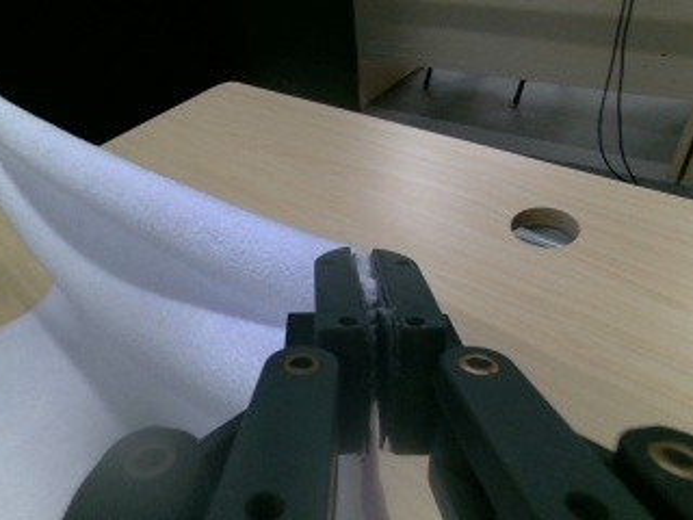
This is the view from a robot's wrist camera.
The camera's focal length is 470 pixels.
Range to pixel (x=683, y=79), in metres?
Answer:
About 1.226 metres from the camera.
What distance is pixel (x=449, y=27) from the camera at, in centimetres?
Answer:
Close to 148.9 centimetres.
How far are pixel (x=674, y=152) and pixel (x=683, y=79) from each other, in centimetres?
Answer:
The distance is about 21.3 centimetres.
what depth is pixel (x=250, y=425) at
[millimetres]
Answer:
Estimated at 55 millimetres.
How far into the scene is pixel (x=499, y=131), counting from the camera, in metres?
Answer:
It's roughly 1.689 metres from the lens.
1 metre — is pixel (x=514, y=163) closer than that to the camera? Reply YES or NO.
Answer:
YES
